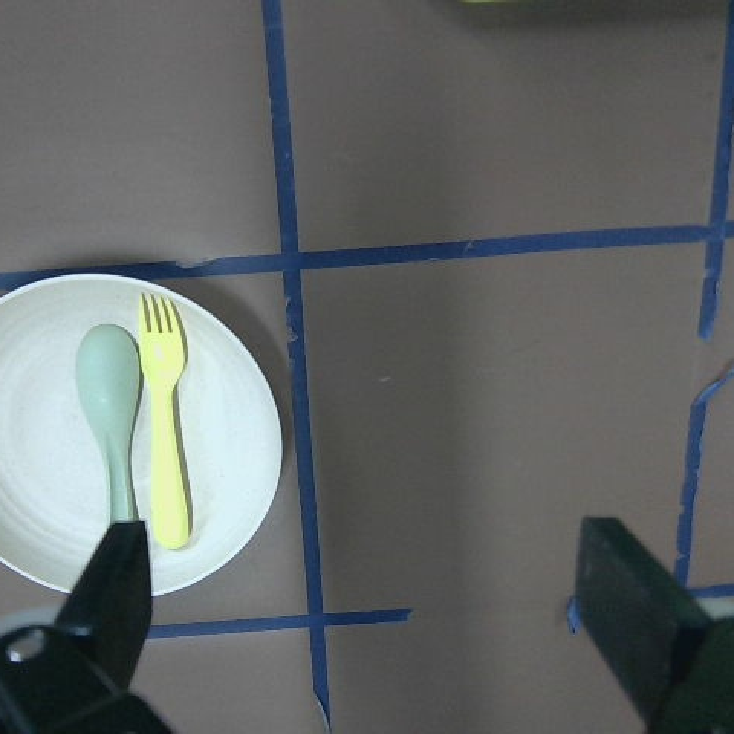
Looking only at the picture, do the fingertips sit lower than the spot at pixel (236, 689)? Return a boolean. False.
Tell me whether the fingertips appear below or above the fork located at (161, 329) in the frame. The fingertips appear below the fork located at (161, 329) in the frame.
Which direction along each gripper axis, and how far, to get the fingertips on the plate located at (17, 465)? The hand-frame displacement from the fingertips to the plate located at (17, 465) is 0.196 m to the left, 0.079 m down and 0.260 m forward.
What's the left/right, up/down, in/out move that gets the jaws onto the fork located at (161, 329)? Go 0.101 m to the left, 0.007 m up and 0.248 m forward.
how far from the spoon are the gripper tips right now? The fingertips are 0.276 m from the spoon.
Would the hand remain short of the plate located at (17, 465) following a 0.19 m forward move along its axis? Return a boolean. true
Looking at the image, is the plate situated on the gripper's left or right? That's left.
